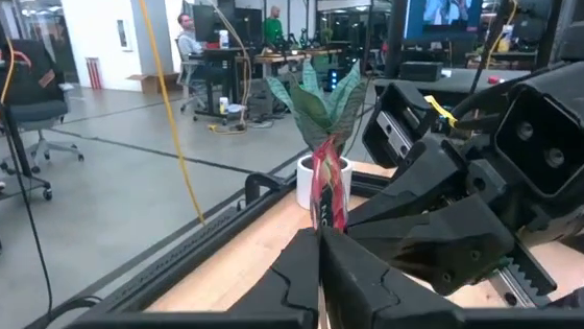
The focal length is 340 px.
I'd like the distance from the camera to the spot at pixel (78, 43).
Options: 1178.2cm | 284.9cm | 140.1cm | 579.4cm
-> 579.4cm
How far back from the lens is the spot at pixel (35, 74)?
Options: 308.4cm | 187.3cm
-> 308.4cm
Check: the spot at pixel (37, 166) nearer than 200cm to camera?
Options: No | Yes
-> No
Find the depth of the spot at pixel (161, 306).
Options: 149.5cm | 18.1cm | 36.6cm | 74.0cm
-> 36.6cm
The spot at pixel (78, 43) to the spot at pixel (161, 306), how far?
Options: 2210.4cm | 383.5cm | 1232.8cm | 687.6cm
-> 687.6cm
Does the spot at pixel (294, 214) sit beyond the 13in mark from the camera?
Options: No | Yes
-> Yes
